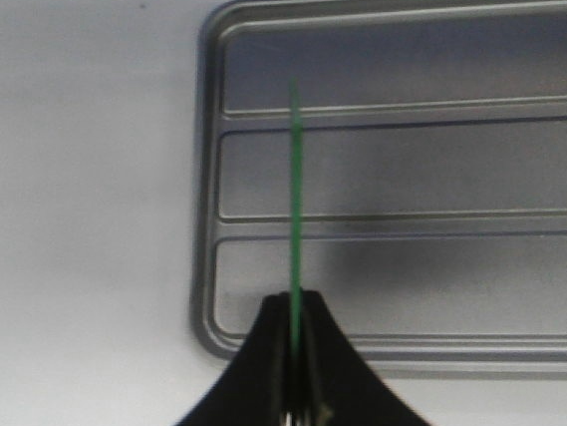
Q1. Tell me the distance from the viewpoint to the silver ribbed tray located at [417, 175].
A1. 19 cm, roughly.

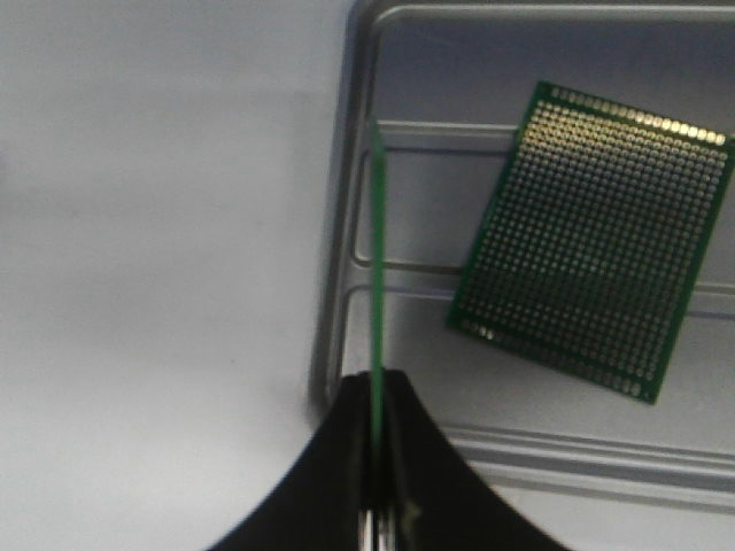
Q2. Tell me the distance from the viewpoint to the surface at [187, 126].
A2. 19 cm, roughly.

